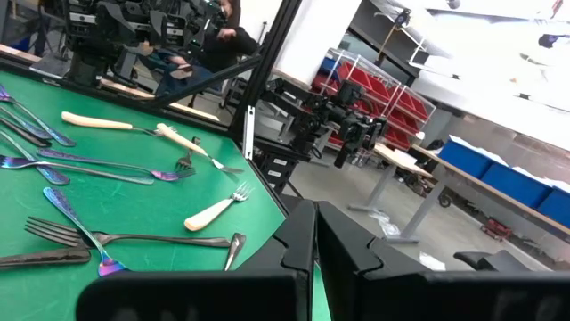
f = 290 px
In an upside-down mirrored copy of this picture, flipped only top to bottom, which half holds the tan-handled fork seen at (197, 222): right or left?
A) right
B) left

B

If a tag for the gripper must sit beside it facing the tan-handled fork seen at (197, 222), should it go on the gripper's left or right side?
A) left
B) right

A

